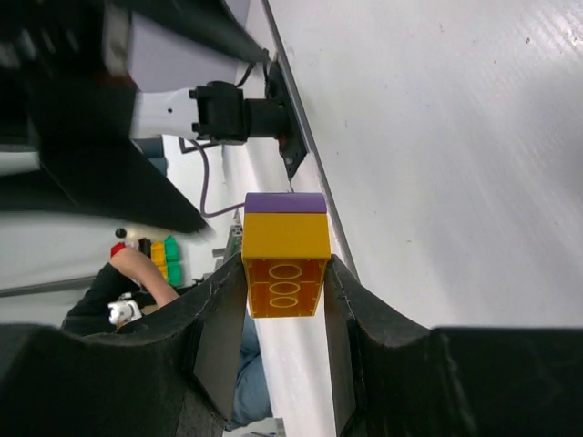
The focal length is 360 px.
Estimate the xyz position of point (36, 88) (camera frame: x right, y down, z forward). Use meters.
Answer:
(-0.115, -0.056, 0.155)

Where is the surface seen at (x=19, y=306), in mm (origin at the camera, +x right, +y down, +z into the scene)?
(-1893, 608, 2397)

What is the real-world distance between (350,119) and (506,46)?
0.655ft

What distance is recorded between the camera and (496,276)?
0.245 metres

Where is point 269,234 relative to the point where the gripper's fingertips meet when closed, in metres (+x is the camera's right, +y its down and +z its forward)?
(-0.005, -0.012, -0.020)

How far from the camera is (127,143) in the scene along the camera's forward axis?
0.671ft

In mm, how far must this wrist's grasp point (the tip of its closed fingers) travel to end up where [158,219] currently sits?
69

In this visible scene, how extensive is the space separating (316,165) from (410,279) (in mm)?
226

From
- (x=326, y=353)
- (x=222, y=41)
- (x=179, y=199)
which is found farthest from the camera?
(x=326, y=353)

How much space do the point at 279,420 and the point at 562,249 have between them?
0.800 meters

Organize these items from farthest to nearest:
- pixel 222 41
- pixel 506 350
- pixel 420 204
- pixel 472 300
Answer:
pixel 420 204 → pixel 472 300 → pixel 222 41 → pixel 506 350

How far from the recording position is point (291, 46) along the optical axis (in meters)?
0.555

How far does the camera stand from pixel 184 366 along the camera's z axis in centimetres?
6.8

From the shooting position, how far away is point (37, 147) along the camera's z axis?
172mm

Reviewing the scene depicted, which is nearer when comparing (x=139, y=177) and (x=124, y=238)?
(x=139, y=177)

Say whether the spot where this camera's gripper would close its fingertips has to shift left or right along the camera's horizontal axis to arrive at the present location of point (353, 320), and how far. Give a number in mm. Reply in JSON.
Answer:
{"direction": "right", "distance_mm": 18}

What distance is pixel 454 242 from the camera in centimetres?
28.0

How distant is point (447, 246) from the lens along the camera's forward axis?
286 mm

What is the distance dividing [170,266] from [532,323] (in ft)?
7.712

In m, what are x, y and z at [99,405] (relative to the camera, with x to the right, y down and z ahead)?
(-0.026, 0.025, 0.046)

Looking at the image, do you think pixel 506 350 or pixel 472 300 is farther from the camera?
pixel 472 300

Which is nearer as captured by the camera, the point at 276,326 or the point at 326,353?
the point at 326,353

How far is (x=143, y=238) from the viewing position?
2.379m

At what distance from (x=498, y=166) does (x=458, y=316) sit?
122 millimetres

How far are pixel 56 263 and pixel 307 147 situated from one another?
8.720 feet

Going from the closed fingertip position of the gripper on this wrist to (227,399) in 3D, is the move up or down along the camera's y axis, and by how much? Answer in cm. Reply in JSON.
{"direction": "down", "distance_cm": 3.6}

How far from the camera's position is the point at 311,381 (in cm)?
61.3
